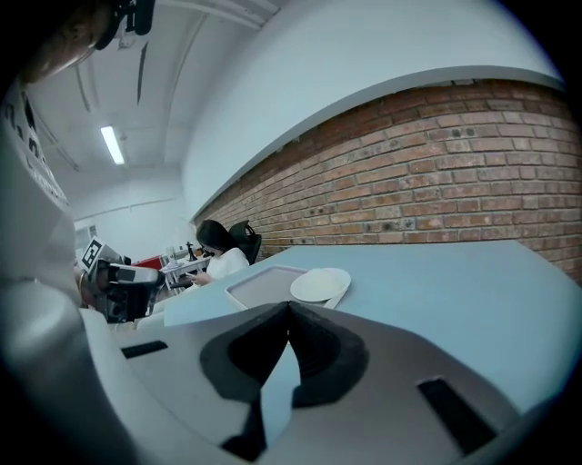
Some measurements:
Q: What's the z-distance of the point at 211,128 from the camera? A rough figure will do.
A: About 1232 millimeters.
Q: What's the 3D distance the point at 184,141 to the point at 311,181? A rough figure will do.
A: I get 3393 millimeters.
Q: i need the depth for the spot at 218,252
A rough figure will do.
A: Approximately 879 millimeters.
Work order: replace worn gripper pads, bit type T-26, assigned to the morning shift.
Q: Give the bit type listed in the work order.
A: T-26
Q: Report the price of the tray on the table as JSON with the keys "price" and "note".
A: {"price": null, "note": "The price can't be told from the photo."}
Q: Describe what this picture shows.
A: A wide-angle view past dark gripper fingers shows a pale blue tabletop with a tray and a white dish, a brick wall behind it, and people in a bright room.
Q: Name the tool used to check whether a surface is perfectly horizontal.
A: A spirit level
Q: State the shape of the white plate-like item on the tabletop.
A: It is round.
Q: How much is the distance from the point at 211,128 to the spot at 218,252? A rough figure will do.
A: About 1482 millimeters.
